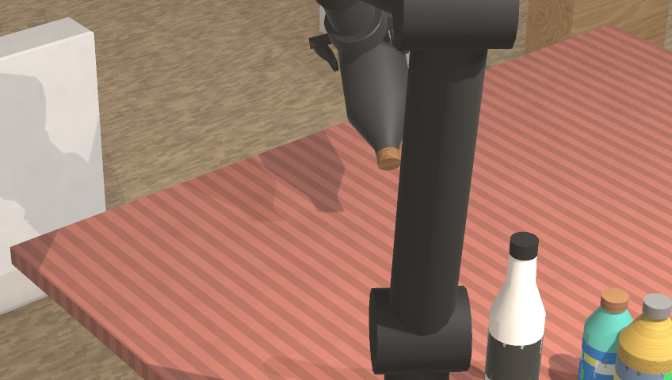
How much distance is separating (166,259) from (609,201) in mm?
618

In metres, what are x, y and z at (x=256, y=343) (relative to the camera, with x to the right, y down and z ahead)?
(-0.095, 0.184, 1.857)

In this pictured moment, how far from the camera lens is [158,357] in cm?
183.0

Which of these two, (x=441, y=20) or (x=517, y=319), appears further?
(x=517, y=319)

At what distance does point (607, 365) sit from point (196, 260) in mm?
568

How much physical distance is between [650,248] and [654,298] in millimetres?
416

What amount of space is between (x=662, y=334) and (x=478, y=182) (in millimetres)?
595

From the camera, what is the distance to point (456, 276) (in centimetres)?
151.3

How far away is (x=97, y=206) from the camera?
312.7 cm

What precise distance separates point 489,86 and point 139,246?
0.693 m

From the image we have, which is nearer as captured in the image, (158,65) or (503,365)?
(503,365)

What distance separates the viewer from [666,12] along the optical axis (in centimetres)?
323.6

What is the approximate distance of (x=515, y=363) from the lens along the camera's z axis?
168.1 cm

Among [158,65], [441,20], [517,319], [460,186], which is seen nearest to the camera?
[441,20]

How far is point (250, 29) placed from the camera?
4266 mm

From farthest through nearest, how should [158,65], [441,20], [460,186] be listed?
[158,65]
[460,186]
[441,20]

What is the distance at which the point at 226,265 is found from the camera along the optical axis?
200.1cm

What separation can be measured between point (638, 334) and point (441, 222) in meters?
0.328

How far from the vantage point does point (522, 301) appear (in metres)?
1.652

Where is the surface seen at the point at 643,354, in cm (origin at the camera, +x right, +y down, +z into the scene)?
(32.4, 17.3, 164.3)

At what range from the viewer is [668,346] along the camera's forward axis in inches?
64.69

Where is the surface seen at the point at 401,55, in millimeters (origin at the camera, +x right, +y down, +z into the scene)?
(84, -173, 2013)
